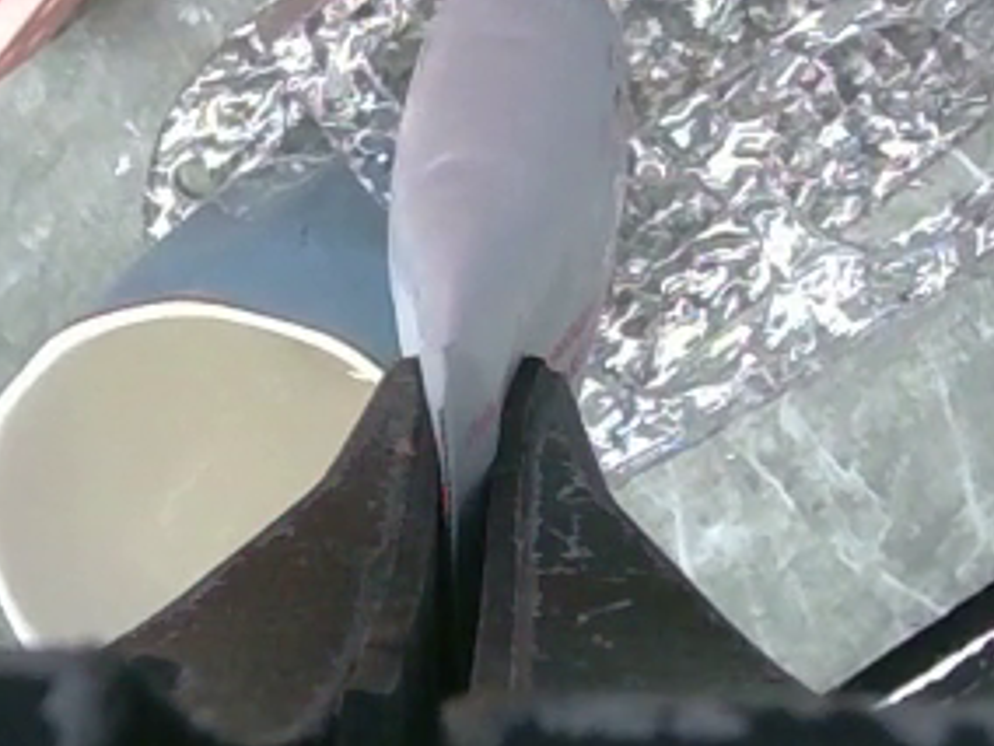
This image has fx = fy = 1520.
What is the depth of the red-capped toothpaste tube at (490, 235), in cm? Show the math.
Actual size ~ 2.4 cm
Edge pixels: (390, 223), (612, 251)
Size in the image = sqrt((612 - 390)**2 + (251 - 223)**2) = 224 px
Distance from the camera = focal length * actual size / size in the image = 1520 * 2.4 / 224 = 16.3 cm
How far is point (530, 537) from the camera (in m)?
0.096
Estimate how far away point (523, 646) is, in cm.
8.0
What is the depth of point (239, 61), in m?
0.325
